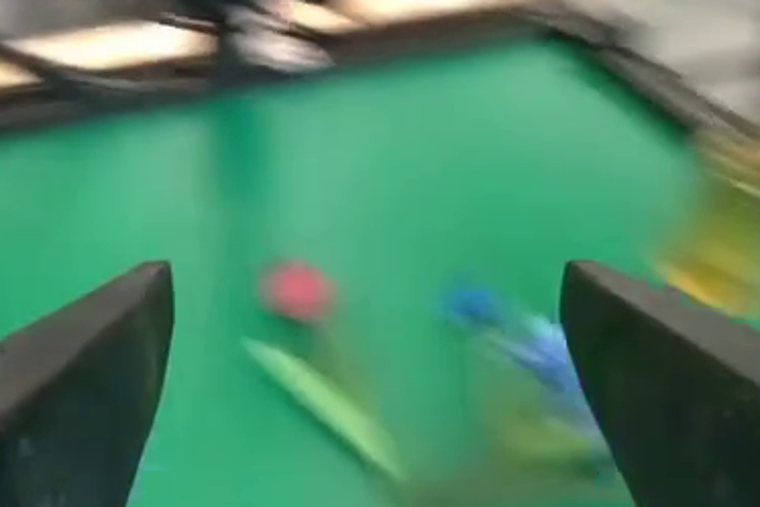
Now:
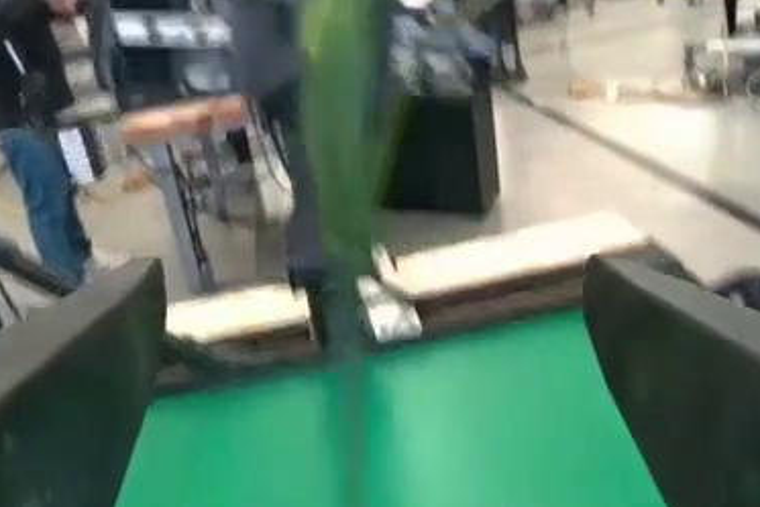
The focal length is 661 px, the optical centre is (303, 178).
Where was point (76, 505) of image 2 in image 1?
on the gripper
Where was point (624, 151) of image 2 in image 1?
out of view
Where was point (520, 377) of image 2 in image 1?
[414, 106]
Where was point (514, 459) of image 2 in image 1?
[413, 174]
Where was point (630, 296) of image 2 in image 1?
on the gripper
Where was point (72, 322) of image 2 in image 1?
on the gripper
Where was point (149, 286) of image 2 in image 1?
on the gripper
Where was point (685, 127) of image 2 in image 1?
out of view
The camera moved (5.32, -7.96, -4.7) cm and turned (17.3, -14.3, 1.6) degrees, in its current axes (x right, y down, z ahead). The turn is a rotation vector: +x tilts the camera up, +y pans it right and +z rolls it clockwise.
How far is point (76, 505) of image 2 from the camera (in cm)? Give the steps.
In image 1: it moves with the camera, so can't triangulate
Depth by eye ≈ 7.6 cm
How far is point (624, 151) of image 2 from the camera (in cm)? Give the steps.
In image 1: out of view, so can't triangulate
Depth by eye ≈ 304.4 cm
